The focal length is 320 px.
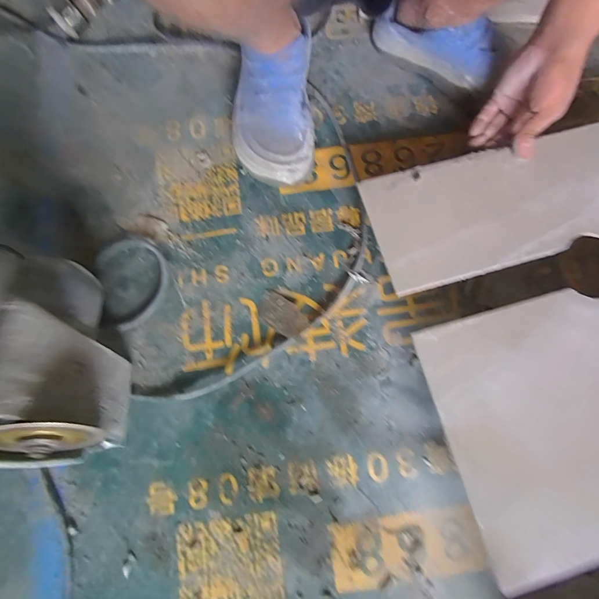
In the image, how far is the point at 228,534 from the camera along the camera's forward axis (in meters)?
0.37

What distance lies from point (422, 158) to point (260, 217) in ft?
0.85

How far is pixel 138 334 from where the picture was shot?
0.42 m

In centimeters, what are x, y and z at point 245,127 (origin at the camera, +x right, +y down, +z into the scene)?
(-7.3, -22.9, 43.2)

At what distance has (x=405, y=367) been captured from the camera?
0.41 m

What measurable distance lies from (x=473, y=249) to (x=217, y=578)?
479mm

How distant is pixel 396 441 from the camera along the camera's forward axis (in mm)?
388

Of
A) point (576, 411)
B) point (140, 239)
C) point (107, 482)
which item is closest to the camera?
point (576, 411)

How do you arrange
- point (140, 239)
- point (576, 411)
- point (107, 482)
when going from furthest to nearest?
point (140, 239), point (107, 482), point (576, 411)

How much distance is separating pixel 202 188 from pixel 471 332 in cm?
39.8

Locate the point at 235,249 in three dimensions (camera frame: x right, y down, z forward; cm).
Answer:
(-8.7, -6.8, 44.0)

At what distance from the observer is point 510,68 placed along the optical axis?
0.38 metres

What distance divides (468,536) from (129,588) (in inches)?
15.05

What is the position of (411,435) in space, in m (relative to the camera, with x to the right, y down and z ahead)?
(0.134, 0.163, 0.389)

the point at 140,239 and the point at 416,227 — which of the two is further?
the point at 140,239

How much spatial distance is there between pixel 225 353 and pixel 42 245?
290 millimetres

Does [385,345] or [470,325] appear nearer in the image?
[470,325]

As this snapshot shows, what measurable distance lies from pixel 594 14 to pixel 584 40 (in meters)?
0.02

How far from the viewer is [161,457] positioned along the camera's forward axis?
0.38 meters

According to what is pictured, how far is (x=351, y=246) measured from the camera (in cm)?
44.3

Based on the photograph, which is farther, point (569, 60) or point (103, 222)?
point (103, 222)

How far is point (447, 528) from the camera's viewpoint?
37.3cm

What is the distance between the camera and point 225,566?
36.1cm
